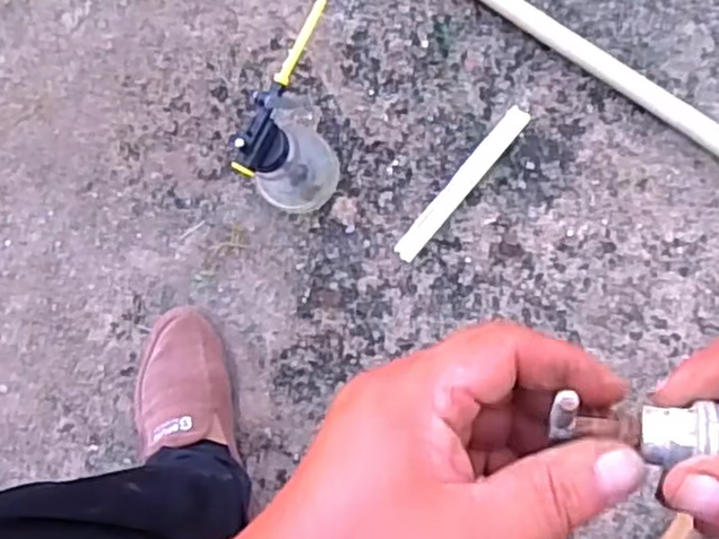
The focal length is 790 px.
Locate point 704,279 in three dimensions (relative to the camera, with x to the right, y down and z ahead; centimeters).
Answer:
(29.6, 0.9, 69.3)

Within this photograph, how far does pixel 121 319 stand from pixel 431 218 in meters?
0.339

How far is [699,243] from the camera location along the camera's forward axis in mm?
695

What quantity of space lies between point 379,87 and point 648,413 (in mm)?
559

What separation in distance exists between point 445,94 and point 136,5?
1.097 feet

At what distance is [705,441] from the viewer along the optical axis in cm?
24.2

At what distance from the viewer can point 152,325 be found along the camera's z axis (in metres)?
0.797

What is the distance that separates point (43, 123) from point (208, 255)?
0.770ft

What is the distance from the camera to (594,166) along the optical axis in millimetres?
717

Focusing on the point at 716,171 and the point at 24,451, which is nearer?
the point at 716,171

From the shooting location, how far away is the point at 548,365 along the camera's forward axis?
262mm

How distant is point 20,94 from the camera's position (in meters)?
0.830

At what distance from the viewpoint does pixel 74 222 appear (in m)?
0.824

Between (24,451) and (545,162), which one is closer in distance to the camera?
(545,162)

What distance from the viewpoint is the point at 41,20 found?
0.826 metres

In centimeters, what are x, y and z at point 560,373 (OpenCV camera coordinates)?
(6.6, 3.4, 26.3)

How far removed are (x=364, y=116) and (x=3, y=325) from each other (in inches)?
17.70

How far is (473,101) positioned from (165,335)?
37.0 centimetres

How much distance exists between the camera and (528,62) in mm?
735

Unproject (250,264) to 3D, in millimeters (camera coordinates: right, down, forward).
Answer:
(-110, -4, 785)
